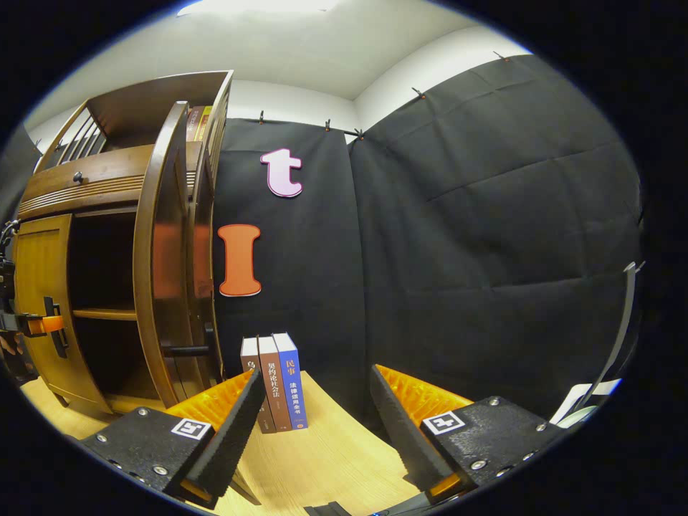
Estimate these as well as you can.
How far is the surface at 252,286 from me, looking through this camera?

90.8 cm

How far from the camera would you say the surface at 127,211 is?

28.3 cm

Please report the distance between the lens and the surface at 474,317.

63.8 cm

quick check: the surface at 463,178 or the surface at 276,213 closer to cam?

the surface at 463,178

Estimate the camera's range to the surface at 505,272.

57.1 cm

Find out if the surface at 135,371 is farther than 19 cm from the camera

yes

